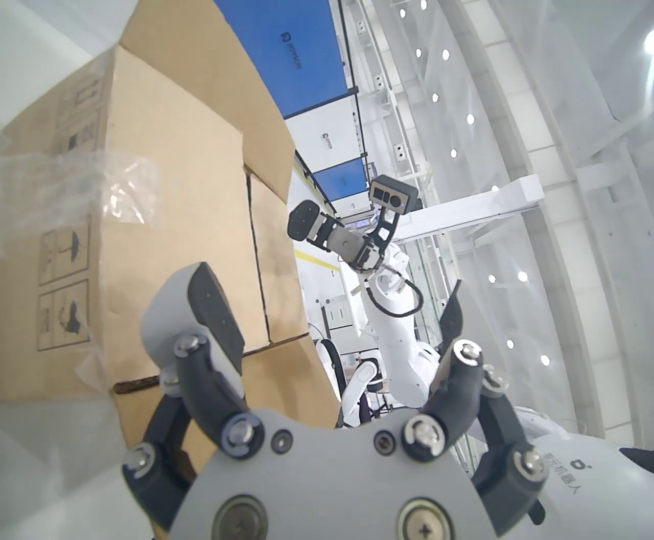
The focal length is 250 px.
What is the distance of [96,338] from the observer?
0.380 ft

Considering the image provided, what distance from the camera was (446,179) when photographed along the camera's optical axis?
217.15 inches

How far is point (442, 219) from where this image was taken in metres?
4.912

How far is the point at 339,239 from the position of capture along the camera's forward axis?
36.0 centimetres

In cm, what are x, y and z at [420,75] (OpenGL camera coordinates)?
(205.0, 454.2, -549.6)

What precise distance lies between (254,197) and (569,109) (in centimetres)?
531.9

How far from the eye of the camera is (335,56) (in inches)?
89.66

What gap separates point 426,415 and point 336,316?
2.970m

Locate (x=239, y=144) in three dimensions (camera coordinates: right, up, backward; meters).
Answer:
(-0.115, 0.156, -0.298)

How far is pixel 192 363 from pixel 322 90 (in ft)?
10.666

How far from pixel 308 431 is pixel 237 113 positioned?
0.346 metres

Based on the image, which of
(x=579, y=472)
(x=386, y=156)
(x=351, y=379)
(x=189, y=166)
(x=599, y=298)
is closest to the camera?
(x=189, y=166)

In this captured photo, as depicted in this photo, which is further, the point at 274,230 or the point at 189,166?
the point at 274,230

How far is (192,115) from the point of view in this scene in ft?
0.725

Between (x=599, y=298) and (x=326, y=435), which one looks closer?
(x=326, y=435)

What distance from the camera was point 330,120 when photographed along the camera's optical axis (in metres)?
3.078

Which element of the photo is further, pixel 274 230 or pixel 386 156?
pixel 386 156

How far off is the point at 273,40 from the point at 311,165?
189.4 cm

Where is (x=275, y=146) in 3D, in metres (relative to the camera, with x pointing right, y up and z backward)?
(-0.090, 0.196, -0.383)

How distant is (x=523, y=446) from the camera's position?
6.1 cm

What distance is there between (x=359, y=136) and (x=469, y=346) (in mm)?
3912

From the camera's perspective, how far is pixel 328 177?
4.162m

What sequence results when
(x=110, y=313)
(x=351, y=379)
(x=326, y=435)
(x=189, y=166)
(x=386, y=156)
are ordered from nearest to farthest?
(x=326, y=435)
(x=110, y=313)
(x=189, y=166)
(x=351, y=379)
(x=386, y=156)
